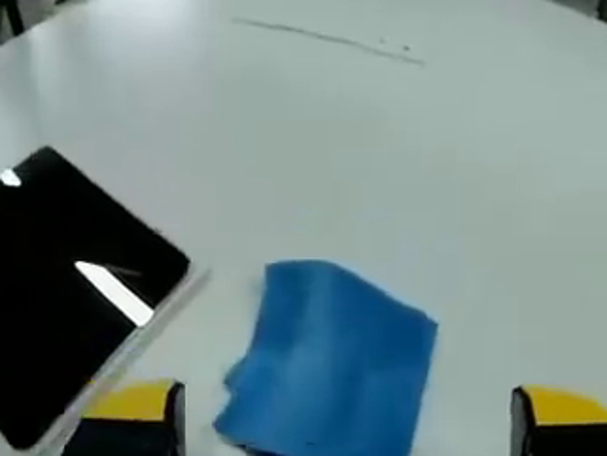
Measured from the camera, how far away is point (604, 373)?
167 millimetres

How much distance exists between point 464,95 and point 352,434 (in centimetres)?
33.3

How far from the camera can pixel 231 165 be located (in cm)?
28.7

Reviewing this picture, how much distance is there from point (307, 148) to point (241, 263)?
0.114 m

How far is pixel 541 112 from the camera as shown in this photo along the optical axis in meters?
0.342

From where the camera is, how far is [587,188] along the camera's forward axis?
0.267m

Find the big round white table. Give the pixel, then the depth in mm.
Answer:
(496,127), 320 mm

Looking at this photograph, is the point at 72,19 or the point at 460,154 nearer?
the point at 460,154

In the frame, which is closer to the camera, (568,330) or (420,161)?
(568,330)

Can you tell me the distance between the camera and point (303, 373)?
0.521ft

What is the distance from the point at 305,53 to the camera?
41.6cm

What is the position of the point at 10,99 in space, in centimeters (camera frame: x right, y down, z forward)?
(-38.5, -16.0, 39.6)

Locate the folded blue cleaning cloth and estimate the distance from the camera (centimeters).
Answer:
(331, 373), 15.9 centimeters

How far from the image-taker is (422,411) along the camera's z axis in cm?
16.8

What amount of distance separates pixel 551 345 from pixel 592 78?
1.444 ft

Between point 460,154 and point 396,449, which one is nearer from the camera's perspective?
point 396,449

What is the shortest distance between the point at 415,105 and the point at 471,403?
0.264 m

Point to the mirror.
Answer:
[52, 284]

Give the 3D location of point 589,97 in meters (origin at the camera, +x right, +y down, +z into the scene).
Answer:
(0.345, -0.157, 0.376)

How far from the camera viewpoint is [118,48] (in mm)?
464
